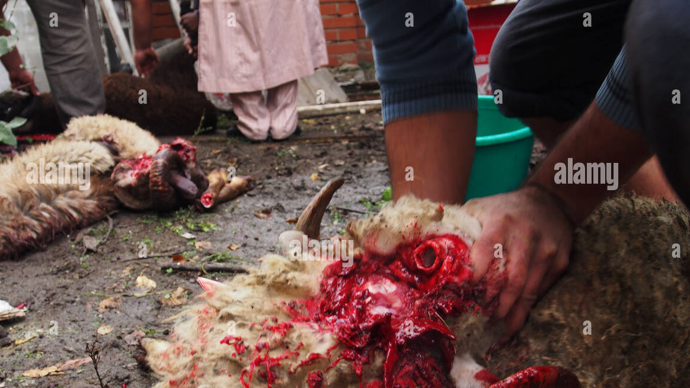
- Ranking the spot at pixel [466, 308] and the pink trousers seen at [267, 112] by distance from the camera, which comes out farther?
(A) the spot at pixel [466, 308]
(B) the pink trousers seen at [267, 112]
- B
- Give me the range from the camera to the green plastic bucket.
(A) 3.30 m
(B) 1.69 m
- B
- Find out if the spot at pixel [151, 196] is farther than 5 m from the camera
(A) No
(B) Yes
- A
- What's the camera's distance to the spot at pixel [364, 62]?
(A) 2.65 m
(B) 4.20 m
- B
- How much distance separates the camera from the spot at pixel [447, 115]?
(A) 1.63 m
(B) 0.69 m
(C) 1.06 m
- C
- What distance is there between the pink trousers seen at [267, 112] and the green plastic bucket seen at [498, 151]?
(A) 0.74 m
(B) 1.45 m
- B
